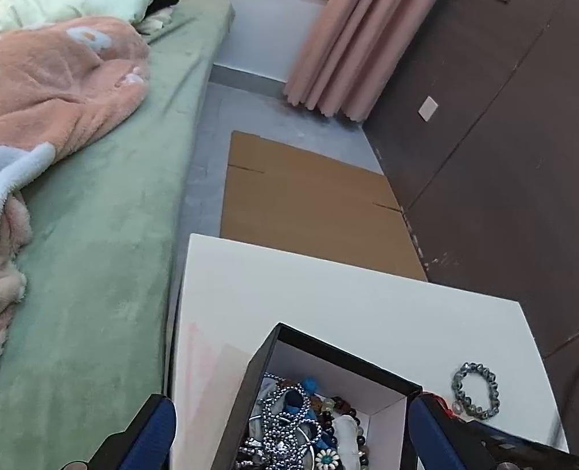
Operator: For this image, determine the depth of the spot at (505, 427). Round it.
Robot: 11 in
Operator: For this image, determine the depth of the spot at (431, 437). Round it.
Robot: 3 in
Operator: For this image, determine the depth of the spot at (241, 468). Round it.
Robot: 6 in
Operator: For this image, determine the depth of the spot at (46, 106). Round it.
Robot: 12 in
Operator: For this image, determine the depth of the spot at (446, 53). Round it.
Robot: 48 in
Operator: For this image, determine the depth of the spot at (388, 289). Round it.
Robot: 13 in
